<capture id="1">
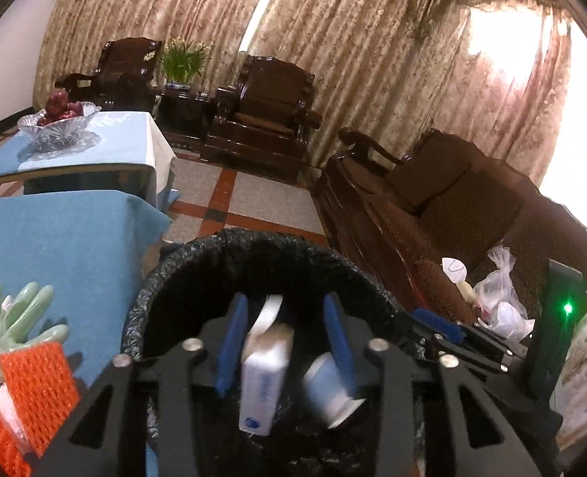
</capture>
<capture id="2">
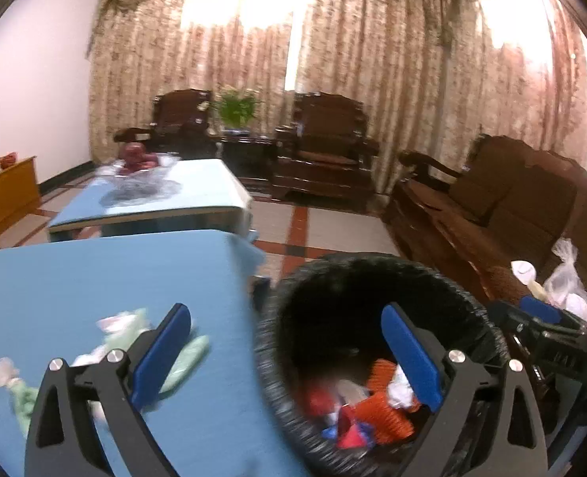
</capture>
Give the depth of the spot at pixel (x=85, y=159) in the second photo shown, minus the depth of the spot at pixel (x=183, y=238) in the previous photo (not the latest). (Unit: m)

1.55 meters

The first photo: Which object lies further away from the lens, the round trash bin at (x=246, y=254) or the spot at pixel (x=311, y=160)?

the spot at pixel (x=311, y=160)

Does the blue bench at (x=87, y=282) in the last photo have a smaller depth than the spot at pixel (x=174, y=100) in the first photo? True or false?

true

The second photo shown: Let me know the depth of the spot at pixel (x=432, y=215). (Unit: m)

about 1.13 meters

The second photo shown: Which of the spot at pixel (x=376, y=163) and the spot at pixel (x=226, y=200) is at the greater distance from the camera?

the spot at pixel (x=376, y=163)

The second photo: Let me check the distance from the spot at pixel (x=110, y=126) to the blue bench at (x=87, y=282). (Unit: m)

about 3.57 meters

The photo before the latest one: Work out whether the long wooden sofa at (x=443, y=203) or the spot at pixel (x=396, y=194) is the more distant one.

the spot at pixel (x=396, y=194)

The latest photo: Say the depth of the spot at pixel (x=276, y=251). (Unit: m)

about 1.35 meters

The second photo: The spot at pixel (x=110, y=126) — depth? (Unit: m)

about 2.46 meters

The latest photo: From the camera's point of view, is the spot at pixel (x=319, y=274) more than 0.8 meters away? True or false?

false

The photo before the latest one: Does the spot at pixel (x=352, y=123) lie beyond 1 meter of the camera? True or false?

true

